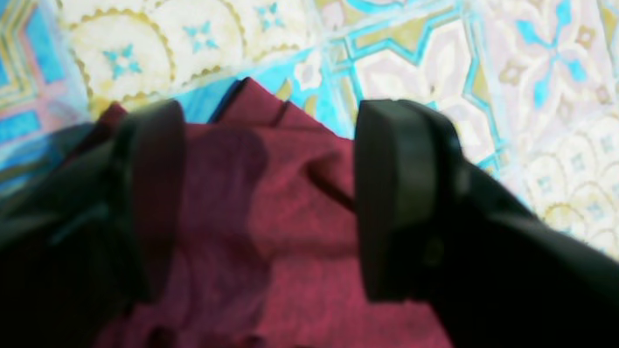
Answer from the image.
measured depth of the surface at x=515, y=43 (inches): 9
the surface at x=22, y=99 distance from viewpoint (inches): 5
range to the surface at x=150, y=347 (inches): 6
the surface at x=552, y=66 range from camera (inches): 10
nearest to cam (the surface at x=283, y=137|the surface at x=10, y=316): surface at x=10, y=316
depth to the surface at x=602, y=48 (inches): 11
